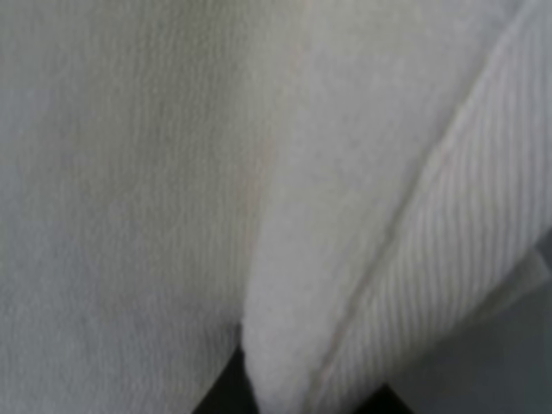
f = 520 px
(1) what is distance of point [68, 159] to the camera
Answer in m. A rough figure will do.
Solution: 0.11 m
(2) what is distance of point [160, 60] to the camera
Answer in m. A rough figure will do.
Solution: 0.11 m
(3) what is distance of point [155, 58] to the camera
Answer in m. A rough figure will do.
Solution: 0.11 m
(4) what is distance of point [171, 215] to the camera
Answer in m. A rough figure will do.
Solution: 0.11 m
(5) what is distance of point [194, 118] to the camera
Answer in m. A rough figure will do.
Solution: 0.11 m
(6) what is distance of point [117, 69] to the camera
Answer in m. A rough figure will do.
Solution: 0.11 m
